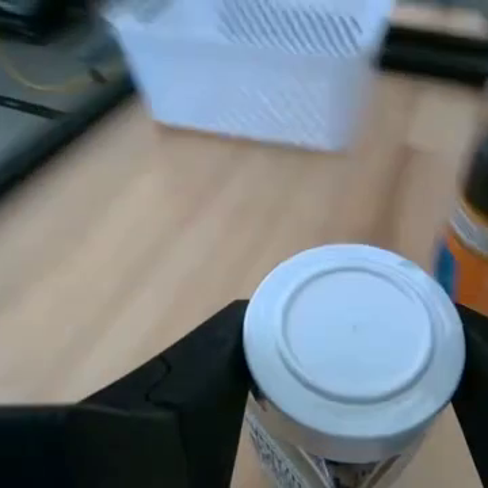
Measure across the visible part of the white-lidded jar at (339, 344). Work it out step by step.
Physical span ~ 4.4 cm
Opposite edges: (256, 289), (440, 412)
Apparent span = sqrt((440 - 256)**2 + (412 - 289)**2) = 221 px
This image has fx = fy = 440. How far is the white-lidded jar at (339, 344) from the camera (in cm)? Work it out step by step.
Distance = focal length * physical span / apparent span = 440 * 4.4 / 221 = 8.8 cm
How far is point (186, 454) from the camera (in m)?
0.06
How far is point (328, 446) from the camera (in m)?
0.08
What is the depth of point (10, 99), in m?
1.99
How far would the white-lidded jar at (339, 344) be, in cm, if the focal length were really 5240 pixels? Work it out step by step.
Distance = focal length * physical span / apparent span = 5240 * 4.4 / 221 = 104.3 cm
